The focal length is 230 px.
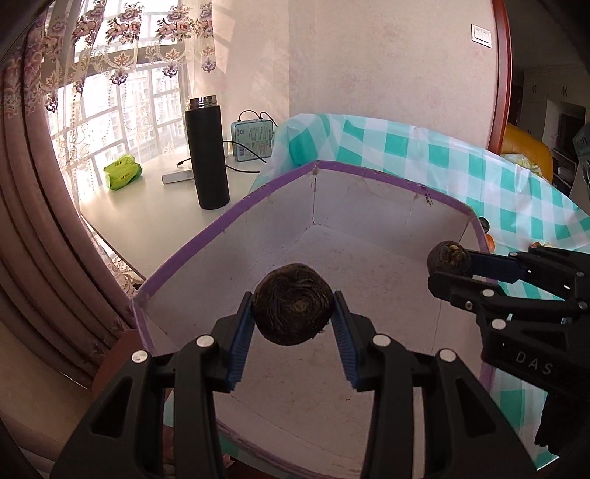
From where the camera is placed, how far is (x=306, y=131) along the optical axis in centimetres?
31.5

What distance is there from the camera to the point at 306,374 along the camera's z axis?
0.667 ft

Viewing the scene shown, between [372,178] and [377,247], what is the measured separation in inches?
4.32

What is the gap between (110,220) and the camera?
15.98 inches

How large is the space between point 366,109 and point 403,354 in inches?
38.52

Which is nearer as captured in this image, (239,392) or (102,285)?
(239,392)

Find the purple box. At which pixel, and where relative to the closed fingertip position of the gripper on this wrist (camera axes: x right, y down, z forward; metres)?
(229, 221), offset (-0.066, -0.056, 0.094)

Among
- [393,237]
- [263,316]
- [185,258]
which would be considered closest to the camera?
[263,316]

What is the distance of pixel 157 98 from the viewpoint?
0.804 metres

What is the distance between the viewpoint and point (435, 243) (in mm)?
278

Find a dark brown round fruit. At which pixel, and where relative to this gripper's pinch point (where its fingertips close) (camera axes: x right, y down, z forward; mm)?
[293, 308], offset (0, -4, -25)

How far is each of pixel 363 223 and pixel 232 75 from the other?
33.26 inches

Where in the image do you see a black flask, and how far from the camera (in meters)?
(207, 151), 0.358 meters

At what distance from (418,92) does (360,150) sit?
0.545 metres

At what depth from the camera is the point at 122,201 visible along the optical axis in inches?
18.95

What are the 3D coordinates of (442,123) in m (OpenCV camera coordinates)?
(0.588, -0.474, 0.667)

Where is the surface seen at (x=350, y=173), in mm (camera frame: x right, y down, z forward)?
(81, -100, 313)

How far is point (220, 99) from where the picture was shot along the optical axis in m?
0.816

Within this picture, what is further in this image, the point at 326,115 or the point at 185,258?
the point at 326,115

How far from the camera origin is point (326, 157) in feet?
1.245
